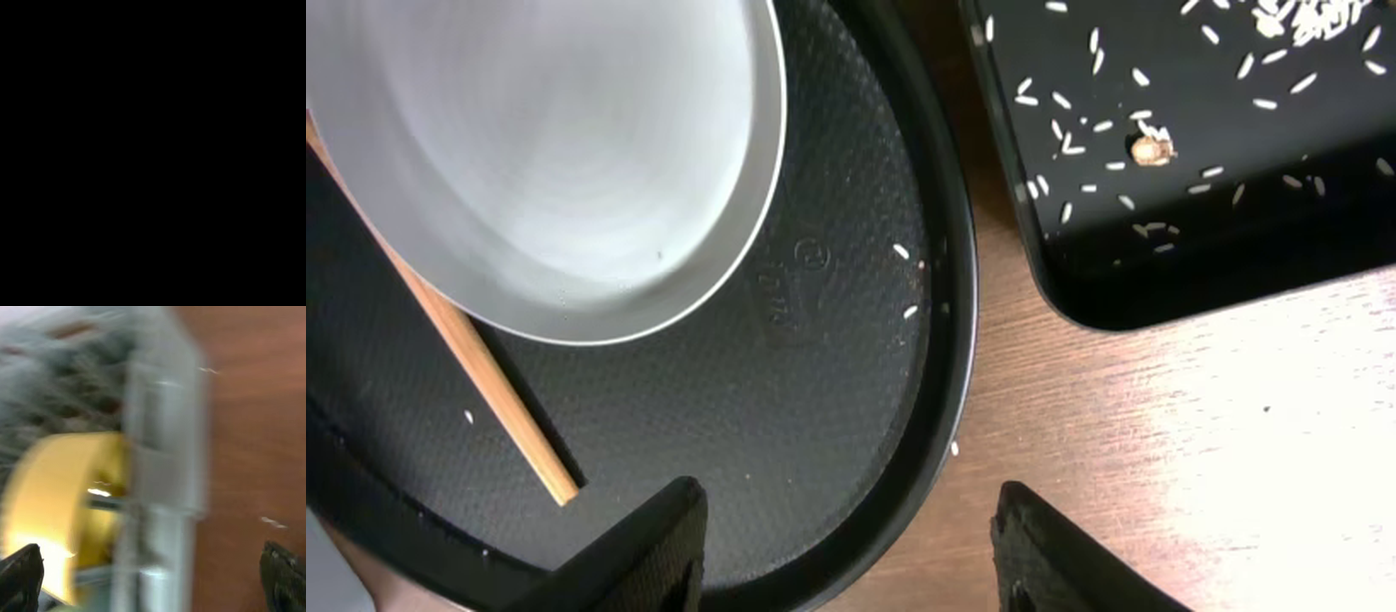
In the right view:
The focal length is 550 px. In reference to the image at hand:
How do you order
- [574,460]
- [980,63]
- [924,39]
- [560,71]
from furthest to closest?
1. [574,460]
2. [560,71]
3. [924,39]
4. [980,63]

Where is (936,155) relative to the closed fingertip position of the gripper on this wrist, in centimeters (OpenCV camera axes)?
(3.0, -8.3, 8.5)

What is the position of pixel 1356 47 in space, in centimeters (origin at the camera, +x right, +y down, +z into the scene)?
(15.4, -7.8, 16.5)

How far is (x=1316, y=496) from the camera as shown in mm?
213

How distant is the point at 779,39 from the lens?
0.589 ft

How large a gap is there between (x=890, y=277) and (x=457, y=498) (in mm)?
257

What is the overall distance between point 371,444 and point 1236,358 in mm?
404

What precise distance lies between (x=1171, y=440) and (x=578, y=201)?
0.838ft

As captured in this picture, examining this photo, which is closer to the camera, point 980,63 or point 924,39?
point 980,63

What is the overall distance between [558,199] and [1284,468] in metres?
0.31

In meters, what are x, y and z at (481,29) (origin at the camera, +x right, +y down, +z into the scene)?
(-0.138, -0.105, 0.208)

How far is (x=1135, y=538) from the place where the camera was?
0.761 feet

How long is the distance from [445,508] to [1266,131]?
15.74 inches

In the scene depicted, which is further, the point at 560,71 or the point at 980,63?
the point at 560,71

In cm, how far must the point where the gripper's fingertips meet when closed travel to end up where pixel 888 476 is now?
14.4

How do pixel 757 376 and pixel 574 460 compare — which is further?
pixel 574 460

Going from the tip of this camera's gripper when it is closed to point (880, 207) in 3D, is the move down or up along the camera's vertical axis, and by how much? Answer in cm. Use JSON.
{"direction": "up", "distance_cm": 7.0}

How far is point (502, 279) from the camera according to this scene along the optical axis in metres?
0.23

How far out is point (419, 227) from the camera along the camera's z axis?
225mm

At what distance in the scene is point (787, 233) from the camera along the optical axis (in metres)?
0.21

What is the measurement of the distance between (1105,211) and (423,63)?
0.27m

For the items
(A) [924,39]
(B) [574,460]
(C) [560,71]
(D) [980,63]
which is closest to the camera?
(D) [980,63]

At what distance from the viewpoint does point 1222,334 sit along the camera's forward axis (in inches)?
7.93

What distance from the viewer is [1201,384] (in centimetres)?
20.8

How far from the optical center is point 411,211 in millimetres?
225

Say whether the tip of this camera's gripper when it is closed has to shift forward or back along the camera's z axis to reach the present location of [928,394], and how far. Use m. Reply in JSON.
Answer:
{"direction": "forward", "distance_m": 0.122}

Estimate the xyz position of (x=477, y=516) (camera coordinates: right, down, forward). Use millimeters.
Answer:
(-194, 111, 287)
